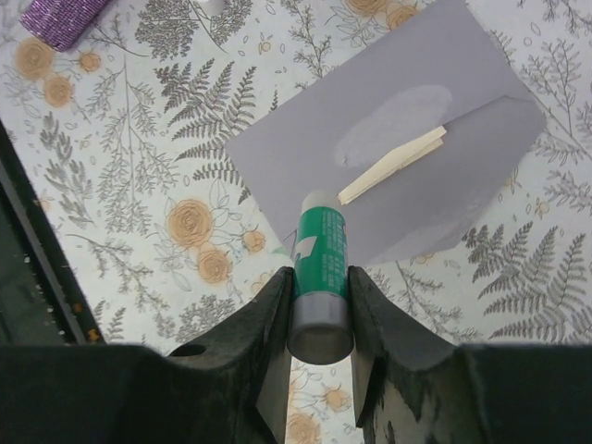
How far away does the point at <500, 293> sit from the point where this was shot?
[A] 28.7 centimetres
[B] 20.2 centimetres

A

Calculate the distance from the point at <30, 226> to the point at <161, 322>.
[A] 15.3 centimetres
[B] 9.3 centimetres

A

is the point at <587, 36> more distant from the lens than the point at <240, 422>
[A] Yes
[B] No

A

